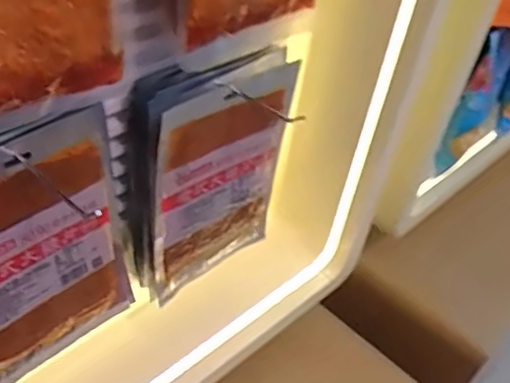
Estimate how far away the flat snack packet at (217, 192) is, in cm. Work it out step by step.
Endpoints: (282, 49), (161, 305)
Actual size ~ 29.5 cm
Size in the image = sqrt((282 - 161)**2 + (305 - 49)**2) = 283 px
Focal length ~ 580 px
Distance from the camera = focal length * actual size / size in the image = 580 * 29.5 / 283 = 60.5 cm
